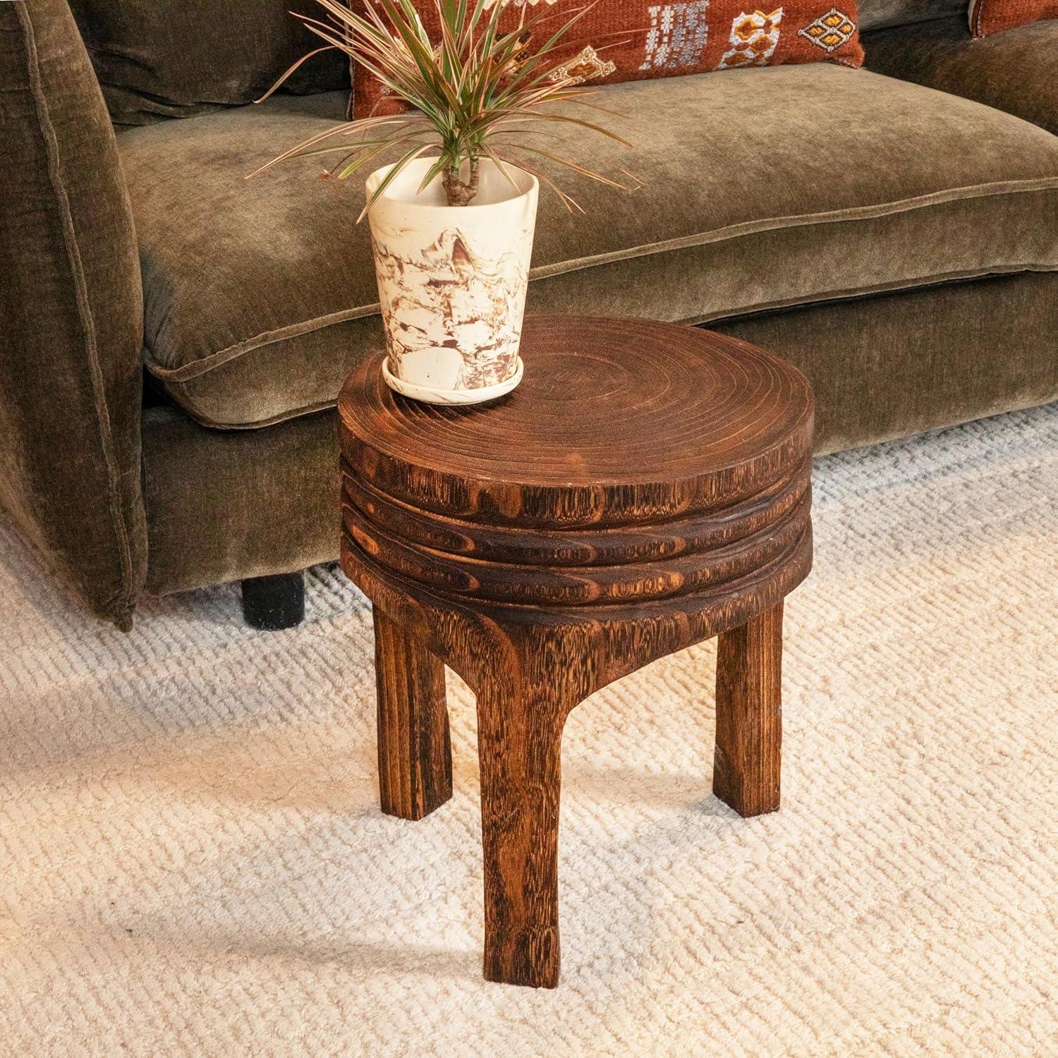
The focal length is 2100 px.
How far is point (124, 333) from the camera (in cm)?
205.8
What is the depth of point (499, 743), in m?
1.723
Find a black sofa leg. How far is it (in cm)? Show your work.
Location: (274, 601)
Edges: (242, 609), (304, 594)
Apparent size = √((304 - 242)² + (609 - 594)²) = 64 px
Actual size ≈ 7.1 cm
Distance from the camera = focal length × actual size / apparent size = 2100 × 7.1 / 64 = 233.0 cm
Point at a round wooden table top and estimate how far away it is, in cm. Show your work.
Location: (590, 429)
Edges: (345, 448), (812, 410)
Apparent size = √((812 - 345)² + (448 - 410)²) = 469 px
Actual size ≈ 38.4 cm
Distance from the camera = focal length × actual size / apparent size = 2100 × 38.4 / 469 = 171.9 cm
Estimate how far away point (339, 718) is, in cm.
218.7
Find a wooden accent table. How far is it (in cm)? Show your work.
Location: (571, 570)
Edges: (487, 973), (677, 327)
Apparent size = √((677 - 487)² + (973 - 327)²) = 673 px
Actual size ≈ 54.9 cm
Distance from the camera = focal length × actual size / apparent size = 2100 × 54.9 / 673 = 171.3 cm
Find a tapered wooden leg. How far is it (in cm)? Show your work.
Location: (520, 837)
Edges: (515, 691), (524, 983)
Apparent size = √((524 - 515)² + (983 - 691)²) = 292 px
Actual size ≈ 24.4 cm
Distance from the camera = focal length × actual size / apparent size = 2100 × 24.4 / 292 = 175.5 cm
